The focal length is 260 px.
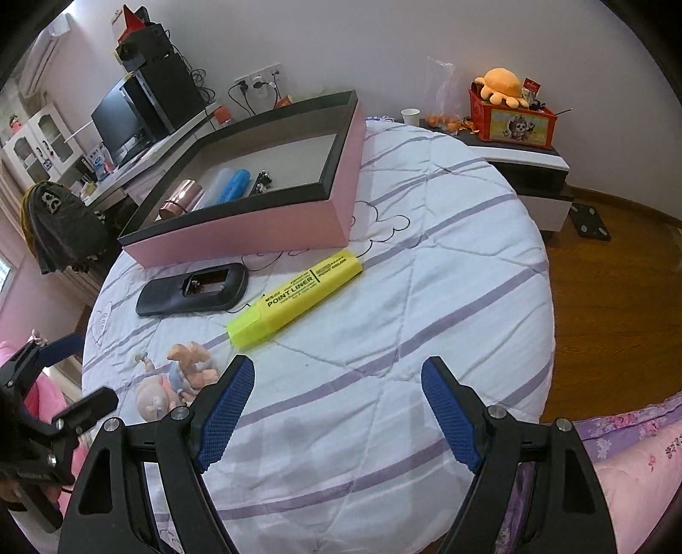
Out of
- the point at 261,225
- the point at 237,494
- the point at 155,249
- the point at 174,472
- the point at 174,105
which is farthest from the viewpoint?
the point at 174,105

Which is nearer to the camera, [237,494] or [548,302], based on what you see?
[237,494]

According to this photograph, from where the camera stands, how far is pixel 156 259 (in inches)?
10.13

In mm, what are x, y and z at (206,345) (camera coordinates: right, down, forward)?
(-101, 42, 185)

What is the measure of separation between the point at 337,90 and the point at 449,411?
120.7cm

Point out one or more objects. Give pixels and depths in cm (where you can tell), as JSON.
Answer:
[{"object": "yellow highlighter", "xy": [298, 290], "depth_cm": 17.3}, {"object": "blue tube", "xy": [232, 185], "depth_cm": 27.6}, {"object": "copper cylinder", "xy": [179, 197], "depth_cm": 25.9}, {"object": "orange plush toy", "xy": [501, 85]}]

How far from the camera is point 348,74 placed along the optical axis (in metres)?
0.81

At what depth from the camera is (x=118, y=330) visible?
0.23 meters

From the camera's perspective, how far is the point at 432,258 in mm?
172

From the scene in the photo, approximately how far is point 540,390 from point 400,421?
3.39 inches

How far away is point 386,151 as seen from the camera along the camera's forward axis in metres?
0.26

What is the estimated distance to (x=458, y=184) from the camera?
0.20 meters

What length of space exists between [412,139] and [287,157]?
0.16 meters

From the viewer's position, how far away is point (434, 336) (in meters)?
0.14

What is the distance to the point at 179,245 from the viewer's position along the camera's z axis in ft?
0.75

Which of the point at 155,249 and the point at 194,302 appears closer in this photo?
the point at 194,302

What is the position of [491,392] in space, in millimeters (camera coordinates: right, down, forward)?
(83, 54, 116)

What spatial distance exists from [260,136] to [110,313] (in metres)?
0.34
